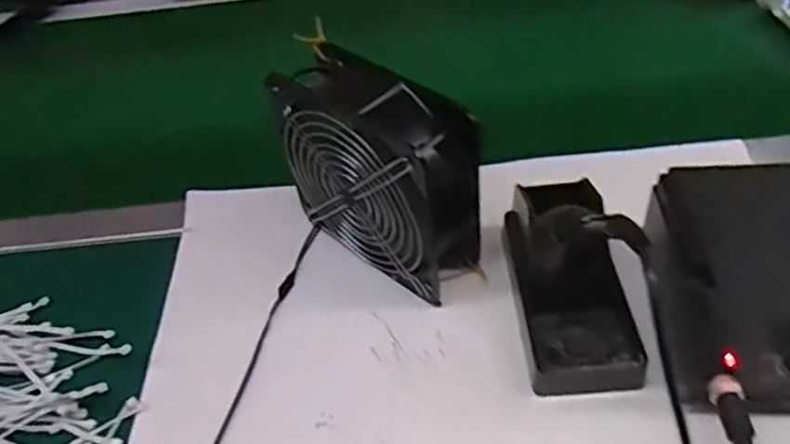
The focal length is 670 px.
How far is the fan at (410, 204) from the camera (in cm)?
49.3
